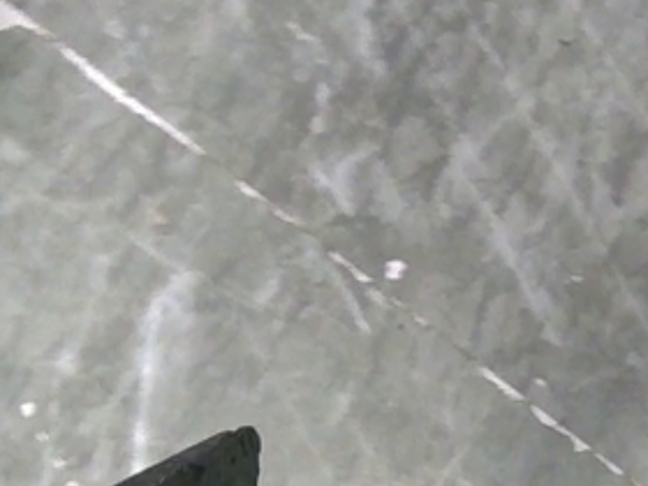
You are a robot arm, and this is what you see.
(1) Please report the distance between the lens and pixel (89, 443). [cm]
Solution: The camera is 35.1 cm from pixel (89, 443).
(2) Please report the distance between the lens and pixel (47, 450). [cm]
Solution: The camera is 35.4 cm from pixel (47, 450).
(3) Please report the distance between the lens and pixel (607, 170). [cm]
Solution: The camera is 33.2 cm from pixel (607, 170).
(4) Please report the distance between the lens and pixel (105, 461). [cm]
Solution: The camera is 34.9 cm from pixel (105, 461).
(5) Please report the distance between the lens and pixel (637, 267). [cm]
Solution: The camera is 32.3 cm from pixel (637, 267).
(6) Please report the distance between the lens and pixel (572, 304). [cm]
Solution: The camera is 32.5 cm from pixel (572, 304).
